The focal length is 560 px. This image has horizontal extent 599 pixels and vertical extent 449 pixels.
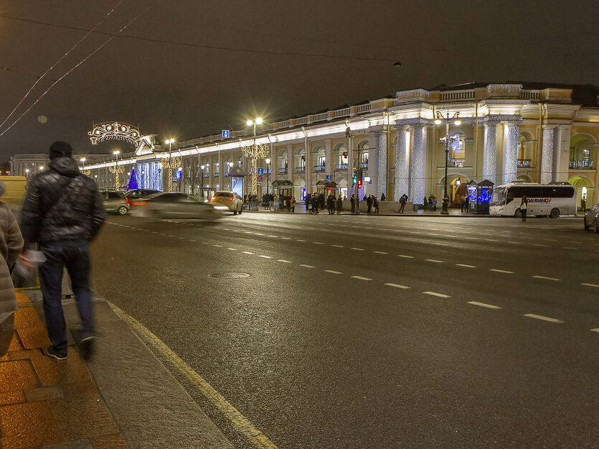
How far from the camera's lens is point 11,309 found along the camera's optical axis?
12.1 feet

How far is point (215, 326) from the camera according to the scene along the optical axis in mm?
6149

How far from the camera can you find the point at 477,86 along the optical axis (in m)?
51.2

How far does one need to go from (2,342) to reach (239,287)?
4.12 metres

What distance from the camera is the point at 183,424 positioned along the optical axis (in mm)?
3366

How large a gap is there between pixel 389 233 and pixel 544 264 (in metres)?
9.02

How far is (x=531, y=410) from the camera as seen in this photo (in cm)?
392

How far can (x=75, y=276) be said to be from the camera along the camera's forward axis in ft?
15.5

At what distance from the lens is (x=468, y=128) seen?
51197 millimetres

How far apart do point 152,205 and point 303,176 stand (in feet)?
129

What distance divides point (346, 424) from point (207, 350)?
1.98 m

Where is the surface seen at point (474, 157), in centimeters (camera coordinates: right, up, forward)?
(1591, 609, 5076)

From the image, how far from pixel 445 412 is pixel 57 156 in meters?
3.69

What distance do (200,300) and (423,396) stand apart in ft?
13.4

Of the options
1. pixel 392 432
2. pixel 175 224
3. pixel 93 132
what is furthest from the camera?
pixel 93 132

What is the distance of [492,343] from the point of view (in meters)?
5.66

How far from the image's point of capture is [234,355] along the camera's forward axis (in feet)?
16.8

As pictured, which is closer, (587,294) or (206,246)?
(587,294)

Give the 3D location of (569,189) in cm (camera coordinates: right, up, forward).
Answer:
(2214, 289, 4575)

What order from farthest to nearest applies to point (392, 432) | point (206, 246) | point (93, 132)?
point (93, 132) → point (206, 246) → point (392, 432)

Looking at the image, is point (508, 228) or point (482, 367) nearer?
point (482, 367)

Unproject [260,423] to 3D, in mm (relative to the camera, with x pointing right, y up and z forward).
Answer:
(-256, -1310, 3648)

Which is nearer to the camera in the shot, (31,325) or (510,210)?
(31,325)
